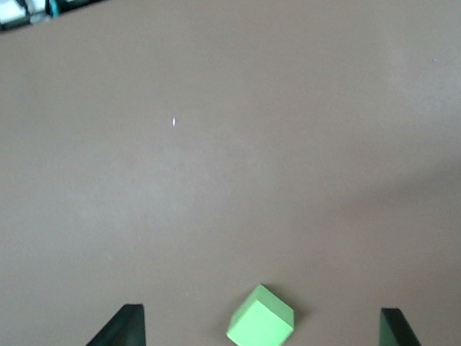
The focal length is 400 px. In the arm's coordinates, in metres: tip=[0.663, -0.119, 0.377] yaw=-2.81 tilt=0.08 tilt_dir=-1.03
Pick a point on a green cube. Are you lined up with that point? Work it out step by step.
Green cube: at (262, 321)
Spot straight below the gripper: (286, 221)
Gap right in the image ≈ -0.030 m
Gap up in the image ≈ -0.118 m
Image right, in the arm's axes = (cos(yaw), sin(yaw)) = (cos(-2.81), sin(-2.81)) = (-0.946, -0.326)
Image up, in the arm's axes = (-sin(yaw), cos(yaw)) = (0.326, -0.946)
Move = gap right × image right + gap up × image up = -0.030 × (-0.946, -0.326) + (-0.118) × (0.326, -0.946) = (-0.010, 0.121) m
Goal = tip + move = (0.663, -0.119) + (-0.010, 0.121) = (0.653, 0.002) m
Distance to move = √((-0.010)² + 0.121²) = 0.121 m
Lined up (within 0.02 m)? 0.121 ≥ 0.02, so no
